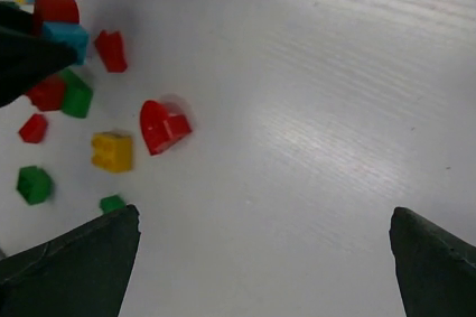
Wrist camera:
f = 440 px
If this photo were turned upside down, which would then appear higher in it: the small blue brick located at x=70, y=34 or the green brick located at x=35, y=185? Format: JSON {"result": "the green brick"}
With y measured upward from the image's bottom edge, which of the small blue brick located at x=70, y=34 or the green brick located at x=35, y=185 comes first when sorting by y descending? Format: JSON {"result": "the small blue brick"}
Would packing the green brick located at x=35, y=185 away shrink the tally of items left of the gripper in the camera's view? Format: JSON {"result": "yes"}
